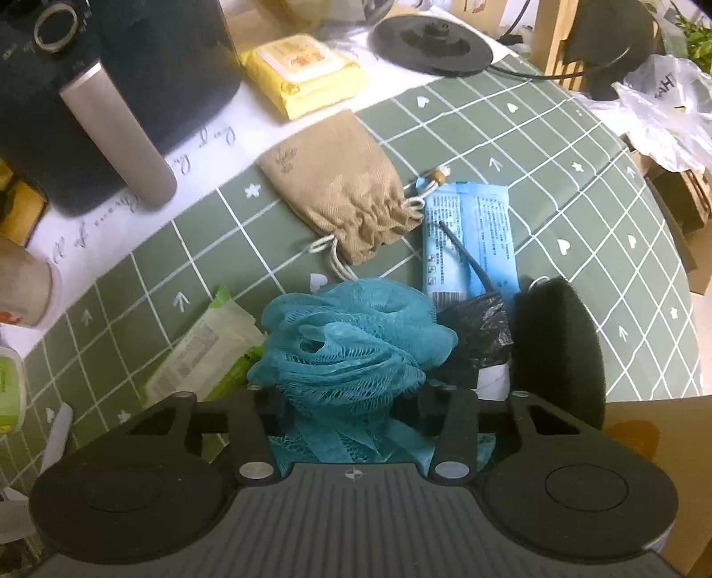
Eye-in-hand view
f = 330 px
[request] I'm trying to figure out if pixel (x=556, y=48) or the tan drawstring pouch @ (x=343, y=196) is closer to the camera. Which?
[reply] The tan drawstring pouch @ (x=343, y=196).
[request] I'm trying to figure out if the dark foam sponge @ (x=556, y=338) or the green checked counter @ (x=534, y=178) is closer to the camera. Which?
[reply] The dark foam sponge.
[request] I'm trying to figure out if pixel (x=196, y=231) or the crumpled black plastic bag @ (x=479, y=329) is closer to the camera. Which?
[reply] The crumpled black plastic bag @ (x=479, y=329).
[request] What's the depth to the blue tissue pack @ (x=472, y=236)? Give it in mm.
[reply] 230 mm.
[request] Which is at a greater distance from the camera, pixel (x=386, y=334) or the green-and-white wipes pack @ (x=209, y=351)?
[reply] The green-and-white wipes pack @ (x=209, y=351).
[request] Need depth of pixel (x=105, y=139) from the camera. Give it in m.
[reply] 0.153 m.
